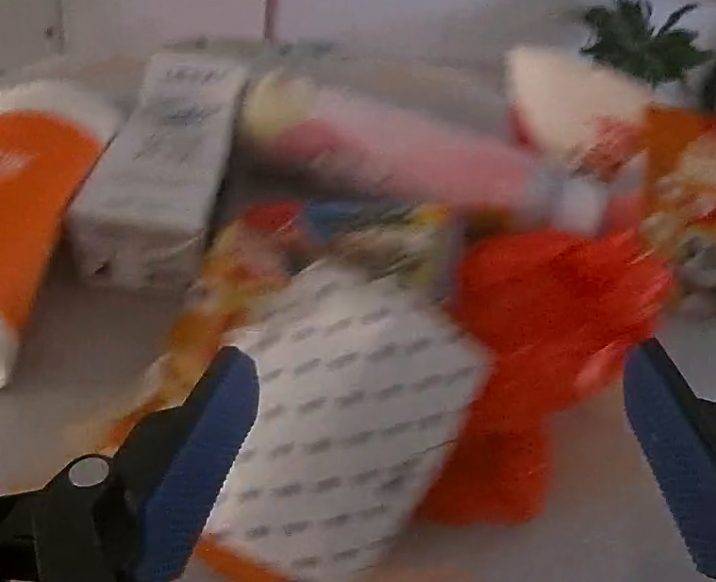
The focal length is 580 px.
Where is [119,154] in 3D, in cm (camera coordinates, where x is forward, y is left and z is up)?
(21.3, 9.6, 5.0)

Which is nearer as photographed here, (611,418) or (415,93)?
(611,418)

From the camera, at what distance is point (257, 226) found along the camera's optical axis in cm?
21.8

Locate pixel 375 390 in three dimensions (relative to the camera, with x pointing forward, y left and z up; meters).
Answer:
(0.156, -0.004, -0.027)

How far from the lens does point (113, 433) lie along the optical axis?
0.569 ft

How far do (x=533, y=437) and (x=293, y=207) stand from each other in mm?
124

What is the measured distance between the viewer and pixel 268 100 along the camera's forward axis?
0.24m

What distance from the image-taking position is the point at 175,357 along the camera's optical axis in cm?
18.3

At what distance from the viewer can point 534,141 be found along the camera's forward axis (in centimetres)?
27.6

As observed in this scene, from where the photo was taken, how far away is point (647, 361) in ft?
0.31

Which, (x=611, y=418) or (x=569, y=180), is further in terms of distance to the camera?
(x=569, y=180)

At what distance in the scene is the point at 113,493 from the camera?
0.07 metres

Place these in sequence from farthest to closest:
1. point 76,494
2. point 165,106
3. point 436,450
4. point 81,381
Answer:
1. point 165,106
2. point 81,381
3. point 436,450
4. point 76,494

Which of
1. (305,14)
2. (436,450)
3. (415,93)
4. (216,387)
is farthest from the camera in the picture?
(305,14)

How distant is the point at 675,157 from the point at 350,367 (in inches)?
8.02

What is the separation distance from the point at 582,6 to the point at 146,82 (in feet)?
6.17

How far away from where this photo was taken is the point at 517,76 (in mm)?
271

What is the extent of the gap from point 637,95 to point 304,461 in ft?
0.77

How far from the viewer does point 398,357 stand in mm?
159

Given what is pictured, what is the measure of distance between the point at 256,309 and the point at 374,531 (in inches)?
3.01

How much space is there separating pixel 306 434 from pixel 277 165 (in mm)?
139

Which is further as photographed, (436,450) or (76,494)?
(436,450)

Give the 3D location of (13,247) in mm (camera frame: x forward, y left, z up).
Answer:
(163, 111, 9)
